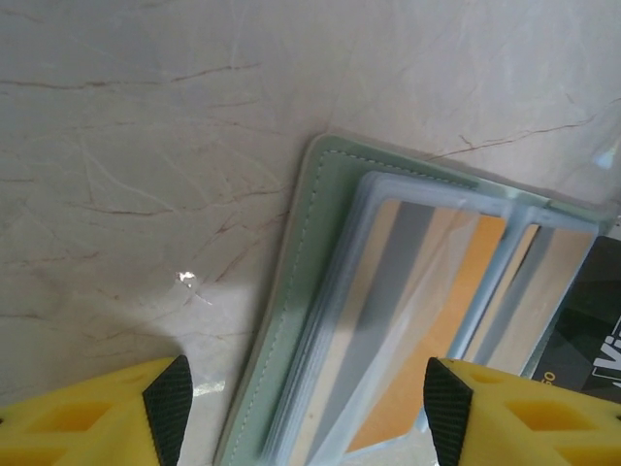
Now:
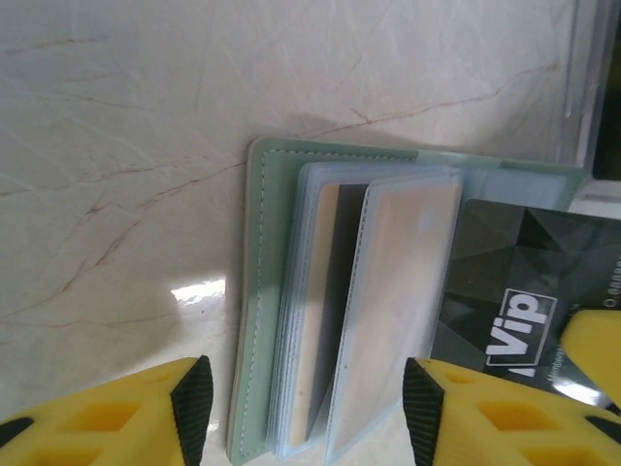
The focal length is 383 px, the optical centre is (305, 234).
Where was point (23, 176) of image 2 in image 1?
[168, 197]
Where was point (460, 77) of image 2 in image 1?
[560, 104]
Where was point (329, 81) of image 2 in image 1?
[445, 108]
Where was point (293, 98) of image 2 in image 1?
[411, 125]
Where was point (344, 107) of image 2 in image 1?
[453, 133]
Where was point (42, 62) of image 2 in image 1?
[201, 88]
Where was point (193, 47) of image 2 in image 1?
[333, 73]
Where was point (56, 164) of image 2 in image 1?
[197, 186]
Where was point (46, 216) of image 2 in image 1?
[181, 234]
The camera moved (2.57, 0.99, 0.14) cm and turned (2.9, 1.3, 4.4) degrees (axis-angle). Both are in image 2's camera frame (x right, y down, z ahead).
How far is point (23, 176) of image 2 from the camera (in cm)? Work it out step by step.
In image 1: (168, 197)
Lens distortion: small
Without the rotation = (168, 197) rotated by (-2.9, -1.3, -4.4) degrees = (157, 227)
Shift in x = 157 - 23 = 134 px
Pixels from centre = 157 - 305 = -148 px
Depth = (focal length · move right - pixels from centre · move ahead) / shift = (383 · 2.57 - (-148) · 0.14) / 134 = (984.31 - (-20.72)) / 134 = 1005.03 / 134 = 7.5 cm
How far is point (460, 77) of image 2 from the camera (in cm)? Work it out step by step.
In image 1: (560, 104)
Lens distortion: small
Without the rotation = (560, 104) rotated by (-2.9, -1.3, -4.4) degrees = (534, 109)
Shift in x = 534 - 460 = 74 px
Pixels from centre = 534 - 305 = 229 px
Depth = (focal length · move right - pixels from centre · move ahead) / shift = (383 · 2.57 - 229 · 0.14) / 74 = (984.31 - 32.06) / 74 = 952.25 / 74 = 12.9 cm
